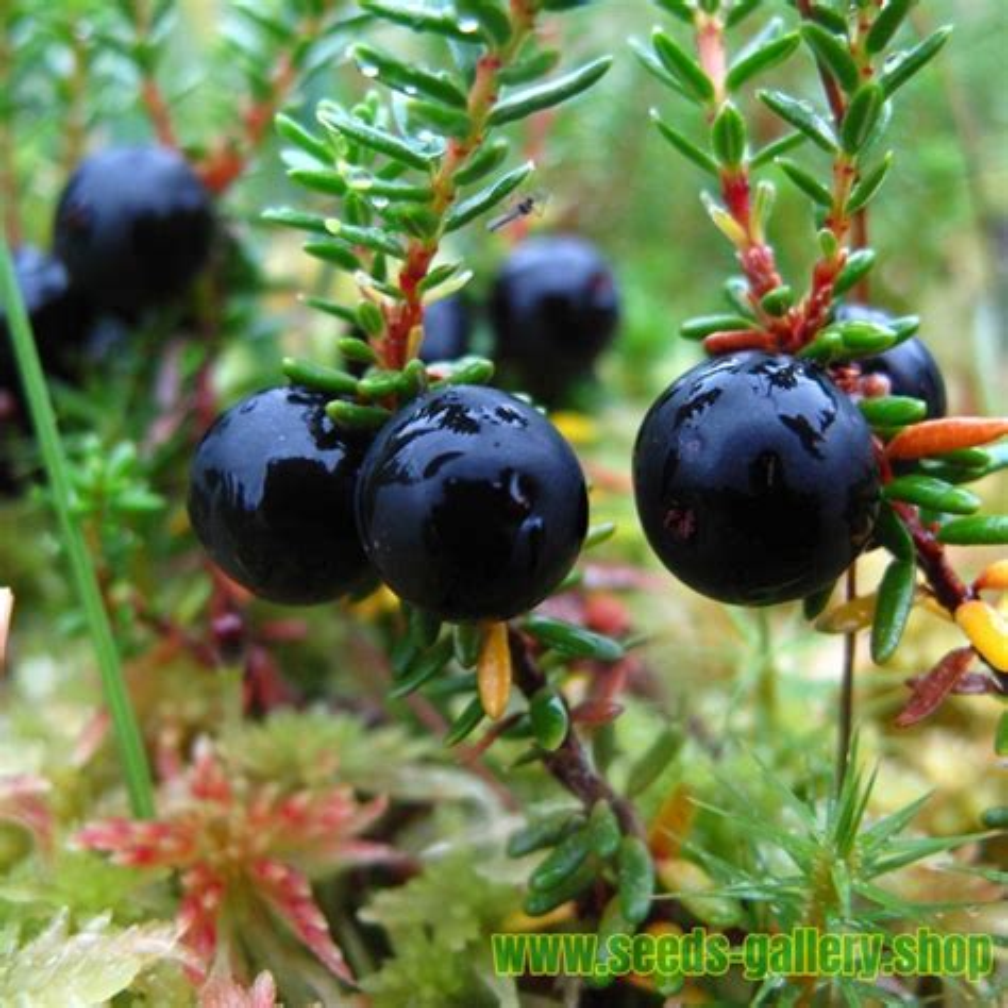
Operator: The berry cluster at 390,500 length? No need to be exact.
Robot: 13 mm
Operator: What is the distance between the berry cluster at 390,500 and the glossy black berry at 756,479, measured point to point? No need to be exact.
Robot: 12 mm
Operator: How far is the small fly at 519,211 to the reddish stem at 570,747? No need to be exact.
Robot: 20 mm
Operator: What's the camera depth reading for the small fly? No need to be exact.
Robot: 67 mm
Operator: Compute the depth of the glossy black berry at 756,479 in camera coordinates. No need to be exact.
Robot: 61 mm
